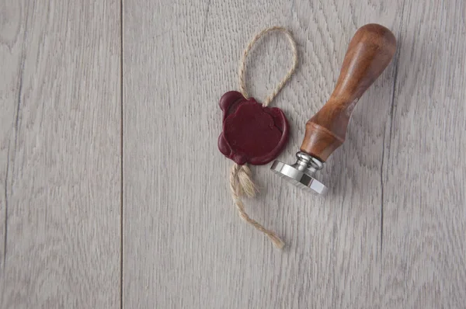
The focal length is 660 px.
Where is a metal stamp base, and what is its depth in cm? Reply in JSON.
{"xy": [301, 173], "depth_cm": 29.4}
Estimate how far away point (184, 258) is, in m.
0.33
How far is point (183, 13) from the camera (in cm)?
33.2
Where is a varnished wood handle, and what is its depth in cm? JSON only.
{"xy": [349, 88], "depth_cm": 29.5}
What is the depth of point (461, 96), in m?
0.31
